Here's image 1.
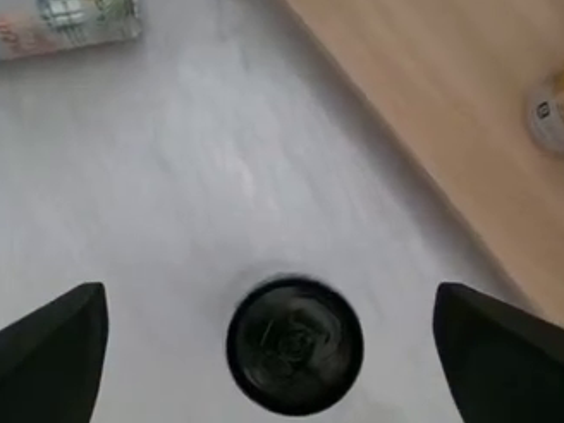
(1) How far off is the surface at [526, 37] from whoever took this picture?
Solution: Approx. 14.2 inches.
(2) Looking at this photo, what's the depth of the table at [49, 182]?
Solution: Approx. 14.6 inches.
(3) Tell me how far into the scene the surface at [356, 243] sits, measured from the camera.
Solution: Approx. 15.2 inches.
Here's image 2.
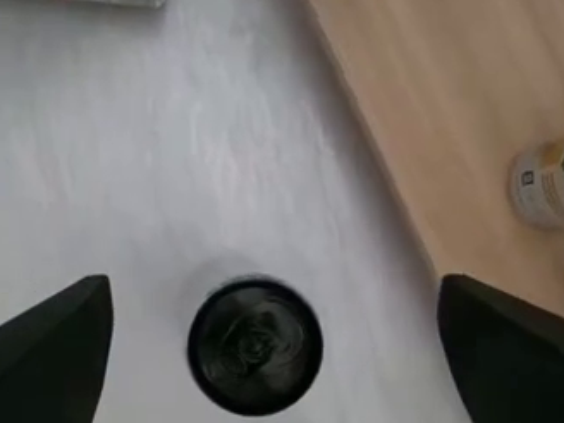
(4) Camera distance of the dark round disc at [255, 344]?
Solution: Approx. 8.8 inches.
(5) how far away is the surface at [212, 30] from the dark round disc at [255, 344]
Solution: Approx. 9.6 inches.
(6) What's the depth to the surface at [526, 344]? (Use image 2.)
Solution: Approx. 3.4 inches.
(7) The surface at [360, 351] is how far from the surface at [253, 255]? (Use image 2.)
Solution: Approx. 3.9 inches.
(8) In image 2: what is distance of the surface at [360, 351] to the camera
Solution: Approx. 15.3 inches.
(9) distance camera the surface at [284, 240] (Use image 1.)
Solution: Approx. 15.0 inches.
